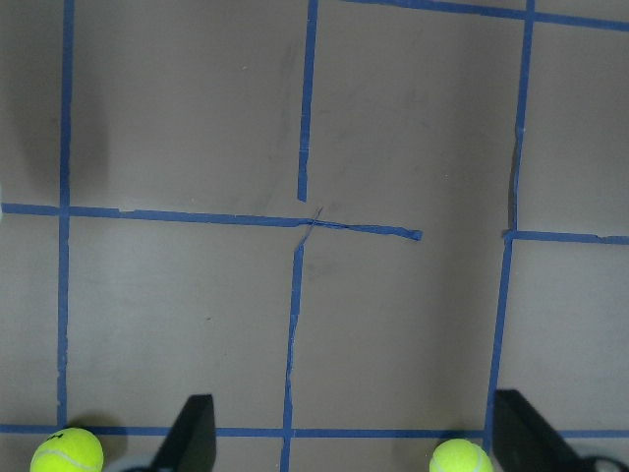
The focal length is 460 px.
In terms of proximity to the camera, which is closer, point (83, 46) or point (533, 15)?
point (83, 46)

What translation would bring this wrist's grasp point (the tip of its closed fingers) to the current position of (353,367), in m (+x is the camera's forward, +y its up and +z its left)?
(0.352, -0.088, -0.030)

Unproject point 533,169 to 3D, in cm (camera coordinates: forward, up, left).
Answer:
(51.0, 7.6, -24.3)

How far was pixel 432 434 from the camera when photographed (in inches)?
20.84

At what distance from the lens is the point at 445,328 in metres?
0.518

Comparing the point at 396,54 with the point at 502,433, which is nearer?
the point at 502,433

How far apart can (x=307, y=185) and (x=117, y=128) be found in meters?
0.202

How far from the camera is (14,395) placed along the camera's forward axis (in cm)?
48.0

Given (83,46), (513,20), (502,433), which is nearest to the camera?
(502,433)

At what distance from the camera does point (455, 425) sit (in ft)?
1.742

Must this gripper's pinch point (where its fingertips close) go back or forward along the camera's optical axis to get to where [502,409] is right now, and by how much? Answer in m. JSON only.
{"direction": "back", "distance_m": 0.023}

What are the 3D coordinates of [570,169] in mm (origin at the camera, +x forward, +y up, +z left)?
(514, 77, -287)

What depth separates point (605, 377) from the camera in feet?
1.783

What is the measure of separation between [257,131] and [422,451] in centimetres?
40.8

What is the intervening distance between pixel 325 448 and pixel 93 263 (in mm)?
326

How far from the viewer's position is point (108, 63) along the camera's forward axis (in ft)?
1.498

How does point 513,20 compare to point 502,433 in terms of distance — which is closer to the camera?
point 502,433

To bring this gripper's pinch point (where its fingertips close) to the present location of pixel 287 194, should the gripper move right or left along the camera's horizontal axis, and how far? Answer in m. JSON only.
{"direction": "left", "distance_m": 0.043}

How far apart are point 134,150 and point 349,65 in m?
0.240

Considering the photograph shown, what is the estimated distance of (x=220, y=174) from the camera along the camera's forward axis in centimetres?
47.8

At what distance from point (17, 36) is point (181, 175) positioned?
20.6 cm

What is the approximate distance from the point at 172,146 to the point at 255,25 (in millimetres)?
150

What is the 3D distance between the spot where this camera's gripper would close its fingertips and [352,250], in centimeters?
34.3

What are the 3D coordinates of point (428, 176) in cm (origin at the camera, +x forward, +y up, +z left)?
(49.9, 6.7, -12.4)

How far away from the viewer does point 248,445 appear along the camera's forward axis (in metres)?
0.510

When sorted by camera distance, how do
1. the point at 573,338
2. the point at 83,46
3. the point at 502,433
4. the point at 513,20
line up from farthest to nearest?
the point at 573,338
the point at 513,20
the point at 83,46
the point at 502,433

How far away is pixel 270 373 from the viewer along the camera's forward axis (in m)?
0.504
